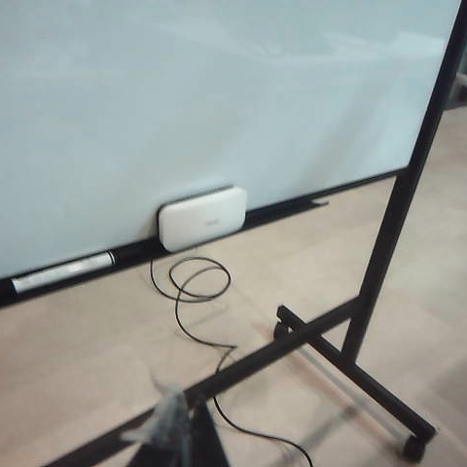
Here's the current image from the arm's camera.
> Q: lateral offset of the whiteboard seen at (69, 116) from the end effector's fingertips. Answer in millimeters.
Left by 149 millimeters.
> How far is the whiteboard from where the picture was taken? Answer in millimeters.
427 millimeters.
